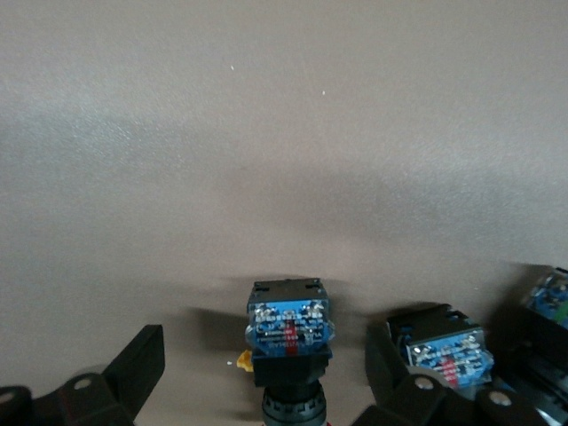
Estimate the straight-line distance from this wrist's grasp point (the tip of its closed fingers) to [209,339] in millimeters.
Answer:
28

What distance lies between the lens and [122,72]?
151mm

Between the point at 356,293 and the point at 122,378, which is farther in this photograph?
the point at 356,293

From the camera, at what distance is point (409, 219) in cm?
16.2

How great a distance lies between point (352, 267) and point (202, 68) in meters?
0.114

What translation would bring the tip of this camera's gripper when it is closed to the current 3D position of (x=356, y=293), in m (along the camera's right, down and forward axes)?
(0.044, -0.025, 0.003)

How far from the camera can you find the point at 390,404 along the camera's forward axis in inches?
3.67

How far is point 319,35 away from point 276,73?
2.5 centimetres

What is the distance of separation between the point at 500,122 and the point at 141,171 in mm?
167

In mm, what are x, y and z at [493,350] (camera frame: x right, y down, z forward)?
(105, 68, 173)

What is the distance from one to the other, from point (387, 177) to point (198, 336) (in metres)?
0.119

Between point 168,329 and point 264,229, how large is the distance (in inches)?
2.70

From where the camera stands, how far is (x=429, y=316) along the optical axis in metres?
0.160

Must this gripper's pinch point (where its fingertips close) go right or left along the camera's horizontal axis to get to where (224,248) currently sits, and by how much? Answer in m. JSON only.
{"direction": "left", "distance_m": 0.019}

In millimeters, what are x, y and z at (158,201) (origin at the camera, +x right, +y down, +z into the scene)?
(-59, -7, 159)

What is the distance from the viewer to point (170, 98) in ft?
0.502

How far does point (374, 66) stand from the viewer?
6.01 inches

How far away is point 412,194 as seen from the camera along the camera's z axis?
161 mm

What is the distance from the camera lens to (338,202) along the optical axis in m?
0.161

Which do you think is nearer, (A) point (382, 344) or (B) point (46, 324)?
(A) point (382, 344)

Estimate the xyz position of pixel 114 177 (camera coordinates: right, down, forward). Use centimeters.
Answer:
(-7.9, -1.8, 15.7)

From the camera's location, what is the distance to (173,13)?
0.486 ft

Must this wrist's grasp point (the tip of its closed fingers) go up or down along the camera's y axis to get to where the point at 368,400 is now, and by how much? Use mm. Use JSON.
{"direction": "down", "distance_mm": 32}

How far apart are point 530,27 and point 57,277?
0.806 feet

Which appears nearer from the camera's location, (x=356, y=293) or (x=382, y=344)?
(x=382, y=344)
